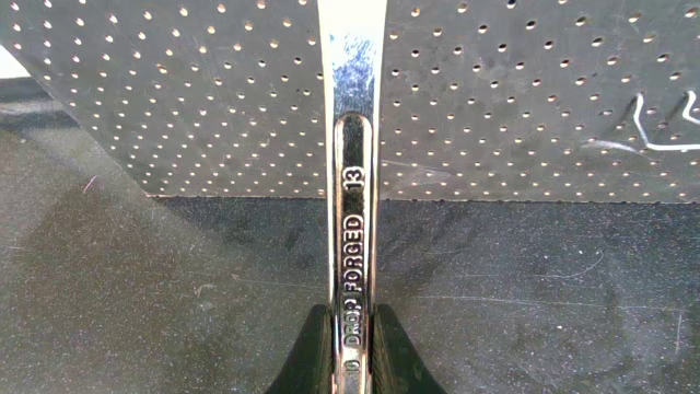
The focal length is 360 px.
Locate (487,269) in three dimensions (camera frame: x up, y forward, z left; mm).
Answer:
(-61, 301, -123)

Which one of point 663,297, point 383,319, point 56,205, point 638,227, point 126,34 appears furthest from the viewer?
point 56,205

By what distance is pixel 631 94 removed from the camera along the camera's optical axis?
226 mm

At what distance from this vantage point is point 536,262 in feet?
0.97

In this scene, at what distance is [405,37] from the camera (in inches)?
8.52

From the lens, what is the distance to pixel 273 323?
1.009 feet

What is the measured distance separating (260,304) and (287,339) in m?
0.04

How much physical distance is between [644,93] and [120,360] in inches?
17.81

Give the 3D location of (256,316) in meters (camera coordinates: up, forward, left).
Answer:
(-0.105, 0.313, 0.076)

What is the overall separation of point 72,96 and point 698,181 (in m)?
0.51

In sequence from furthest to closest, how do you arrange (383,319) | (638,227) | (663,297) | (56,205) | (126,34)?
(56,205)
(638,227)
(663,297)
(126,34)
(383,319)

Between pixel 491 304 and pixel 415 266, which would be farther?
pixel 415 266

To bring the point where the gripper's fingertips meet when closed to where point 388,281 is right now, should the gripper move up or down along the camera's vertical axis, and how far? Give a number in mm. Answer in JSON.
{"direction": "down", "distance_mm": 37}

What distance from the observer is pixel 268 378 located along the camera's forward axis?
28.5 centimetres

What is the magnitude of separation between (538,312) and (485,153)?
13.2cm

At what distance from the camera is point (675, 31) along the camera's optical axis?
0.635 feet

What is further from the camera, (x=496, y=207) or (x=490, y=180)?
(x=496, y=207)

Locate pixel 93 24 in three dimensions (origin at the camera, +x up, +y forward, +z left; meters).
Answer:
(0.117, 0.238, 0.169)

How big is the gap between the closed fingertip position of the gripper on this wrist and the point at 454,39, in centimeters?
18.9

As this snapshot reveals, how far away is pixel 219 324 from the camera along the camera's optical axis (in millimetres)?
315

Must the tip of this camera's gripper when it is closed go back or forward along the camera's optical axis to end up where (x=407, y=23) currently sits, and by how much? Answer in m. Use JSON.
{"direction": "forward", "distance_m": 0.113}

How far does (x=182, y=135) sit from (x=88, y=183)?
21.5cm

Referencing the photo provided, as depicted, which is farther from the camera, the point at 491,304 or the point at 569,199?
the point at 569,199

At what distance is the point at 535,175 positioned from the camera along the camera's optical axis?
0.30 meters

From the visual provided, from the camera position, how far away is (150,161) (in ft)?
1.16

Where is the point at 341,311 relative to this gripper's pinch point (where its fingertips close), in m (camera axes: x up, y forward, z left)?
(0.008, -0.010, 0.000)

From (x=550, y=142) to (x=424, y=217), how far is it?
122mm
